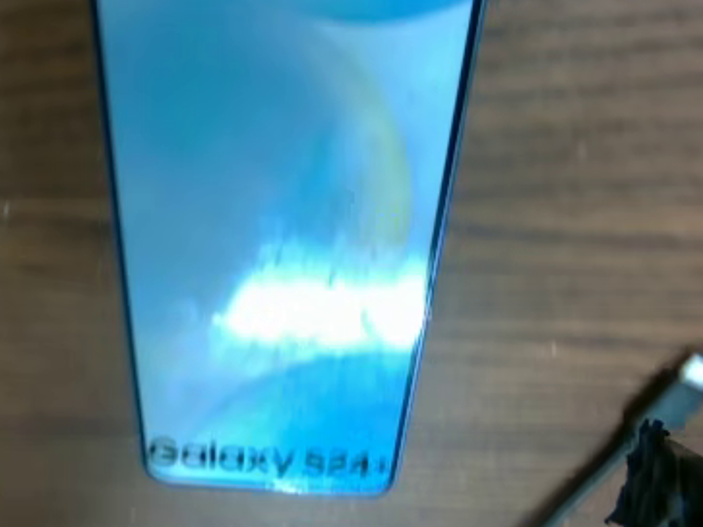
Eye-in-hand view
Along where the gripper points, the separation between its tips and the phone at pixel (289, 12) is 5.7 centimeters.
